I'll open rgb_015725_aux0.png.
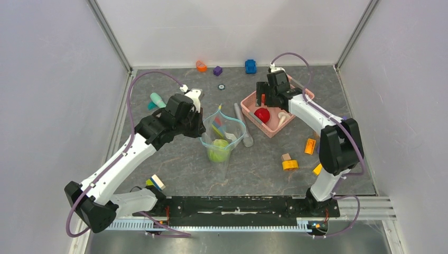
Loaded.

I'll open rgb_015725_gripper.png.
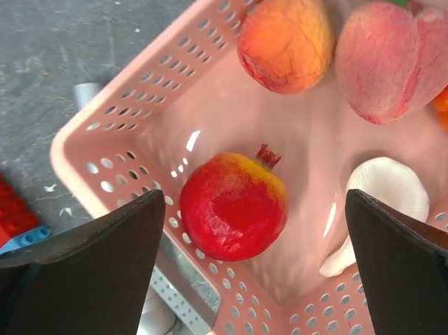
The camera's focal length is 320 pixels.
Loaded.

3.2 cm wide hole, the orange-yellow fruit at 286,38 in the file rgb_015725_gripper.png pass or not No.
